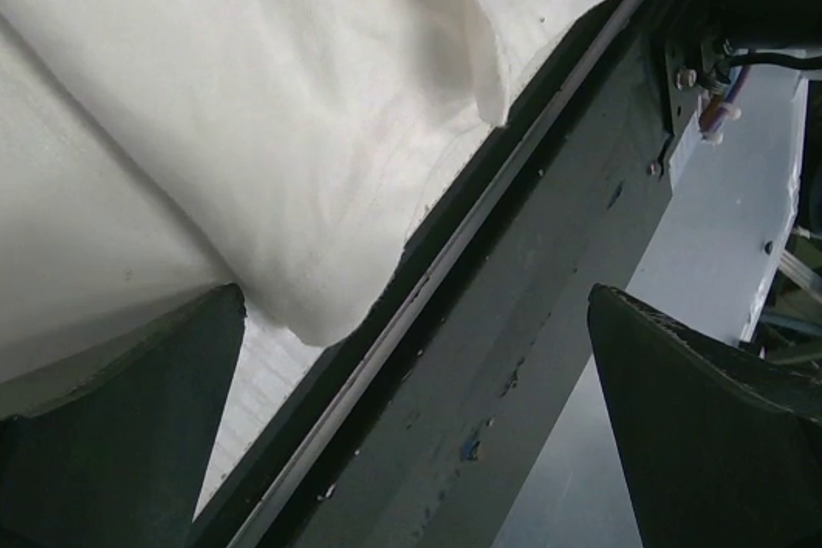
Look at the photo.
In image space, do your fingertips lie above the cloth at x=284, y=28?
No.
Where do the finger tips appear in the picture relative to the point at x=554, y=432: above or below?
The finger tips appear above the point at x=554, y=432 in the picture.
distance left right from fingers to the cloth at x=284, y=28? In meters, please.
Looks like 0.031 meters to the left.
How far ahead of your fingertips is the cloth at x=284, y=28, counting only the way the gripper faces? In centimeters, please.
It's 4.9 centimeters.
